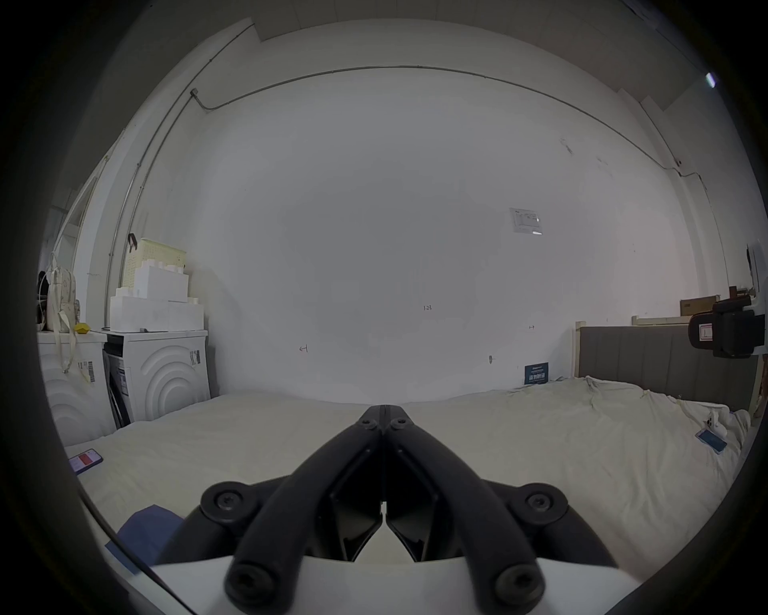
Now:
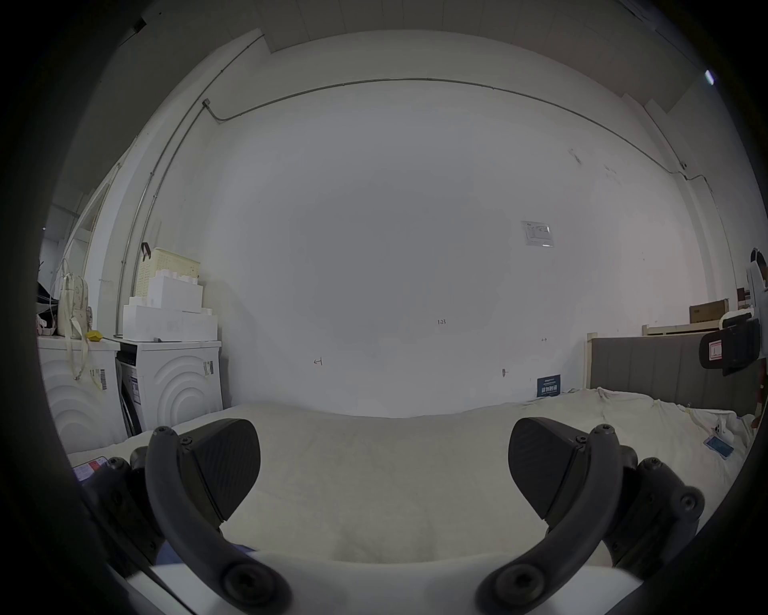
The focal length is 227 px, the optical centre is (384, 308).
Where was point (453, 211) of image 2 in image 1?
[439, 197]
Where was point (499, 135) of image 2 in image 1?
[489, 123]
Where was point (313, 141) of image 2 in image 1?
[301, 128]
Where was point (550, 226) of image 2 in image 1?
[539, 214]
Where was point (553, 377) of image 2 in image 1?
[541, 365]
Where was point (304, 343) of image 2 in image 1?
[289, 330]
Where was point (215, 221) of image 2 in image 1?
[201, 209]
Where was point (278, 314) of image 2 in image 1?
[263, 301]
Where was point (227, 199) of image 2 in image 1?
[214, 188]
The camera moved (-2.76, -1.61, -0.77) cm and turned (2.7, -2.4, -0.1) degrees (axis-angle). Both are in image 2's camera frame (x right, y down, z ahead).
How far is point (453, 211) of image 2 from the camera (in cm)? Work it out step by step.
Match in image 1: (439, 197)
Lens distortion: too large to triangulate
Depth ≈ 118.6 cm
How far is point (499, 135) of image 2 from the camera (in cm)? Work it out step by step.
Match in image 1: (489, 123)
Lens distortion: too large to triangulate
Depth ≈ 124.1 cm
